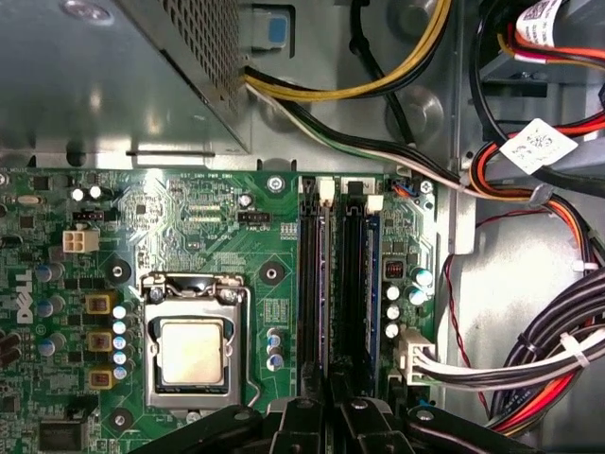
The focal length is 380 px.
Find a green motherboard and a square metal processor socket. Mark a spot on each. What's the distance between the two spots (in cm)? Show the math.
Green motherboard: pixel (89, 235), depth ~ 17.2 cm
Square metal processor socket: pixel (190, 358), depth ~ 18.0 cm
Offset across the image ~ 7.4 cm
Depth offset = 18.0 - 17.2 = 0.8 cm
Distance = sqrt(offset across the image**2 + depth offset**2) = sqrt(7.4**2 + 0.8**2) = 7.4 cm
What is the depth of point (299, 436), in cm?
8.2
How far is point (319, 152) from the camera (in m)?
0.19
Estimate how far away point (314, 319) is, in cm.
17.8
